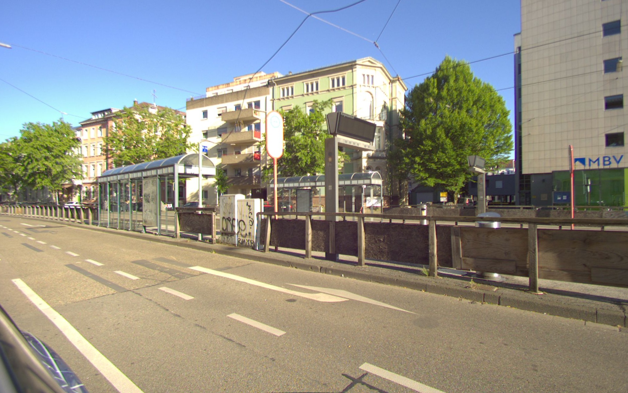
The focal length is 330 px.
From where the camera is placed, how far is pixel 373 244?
635 cm

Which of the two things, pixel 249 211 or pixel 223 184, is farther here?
pixel 223 184

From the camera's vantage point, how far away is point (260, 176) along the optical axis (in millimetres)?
41424

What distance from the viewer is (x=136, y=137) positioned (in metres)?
44.4

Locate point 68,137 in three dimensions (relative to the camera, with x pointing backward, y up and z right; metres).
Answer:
(-56.55, 9.82, -41.74)

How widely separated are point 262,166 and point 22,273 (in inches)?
1376

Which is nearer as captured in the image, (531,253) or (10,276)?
(531,253)

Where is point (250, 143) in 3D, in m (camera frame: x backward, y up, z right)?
(-42.28, 6.52, -7.64)

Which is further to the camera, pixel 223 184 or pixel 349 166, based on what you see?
pixel 223 184

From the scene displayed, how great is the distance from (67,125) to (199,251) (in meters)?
63.9

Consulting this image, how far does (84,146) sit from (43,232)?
54.6 m

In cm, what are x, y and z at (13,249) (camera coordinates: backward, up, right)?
(-1042, -168, -945)

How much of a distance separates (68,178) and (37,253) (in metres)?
54.4

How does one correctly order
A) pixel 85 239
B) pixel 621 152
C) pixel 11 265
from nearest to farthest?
pixel 11 265, pixel 85 239, pixel 621 152

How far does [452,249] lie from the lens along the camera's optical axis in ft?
17.5

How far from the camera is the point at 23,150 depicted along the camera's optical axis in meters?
52.3

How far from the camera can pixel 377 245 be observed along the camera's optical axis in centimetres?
628

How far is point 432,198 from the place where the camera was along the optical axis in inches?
1953

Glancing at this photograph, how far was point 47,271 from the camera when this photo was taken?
6.90 m

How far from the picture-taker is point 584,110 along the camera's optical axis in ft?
100

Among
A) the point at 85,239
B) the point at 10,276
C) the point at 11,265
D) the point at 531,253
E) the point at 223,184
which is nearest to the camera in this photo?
the point at 531,253

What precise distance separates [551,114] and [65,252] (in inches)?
1558

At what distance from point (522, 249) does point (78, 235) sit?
16.2m
